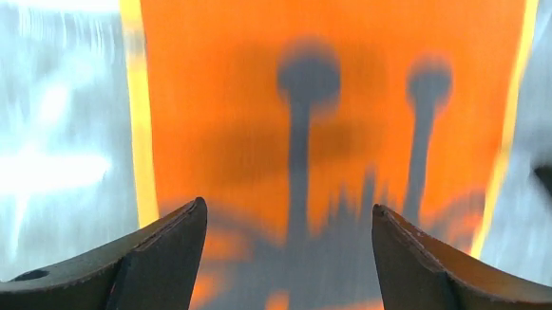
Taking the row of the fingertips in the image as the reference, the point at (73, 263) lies below it.
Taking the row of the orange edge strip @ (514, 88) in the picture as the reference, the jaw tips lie below it.
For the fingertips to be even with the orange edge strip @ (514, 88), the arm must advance 13 centimetres.
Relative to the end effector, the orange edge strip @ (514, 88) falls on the right.
